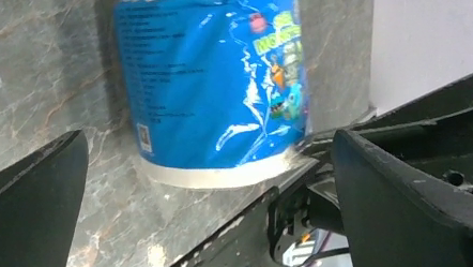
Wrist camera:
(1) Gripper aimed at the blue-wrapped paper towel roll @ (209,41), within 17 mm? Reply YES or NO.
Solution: NO
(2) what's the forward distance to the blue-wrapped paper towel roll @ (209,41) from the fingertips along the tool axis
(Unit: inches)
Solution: 3.2
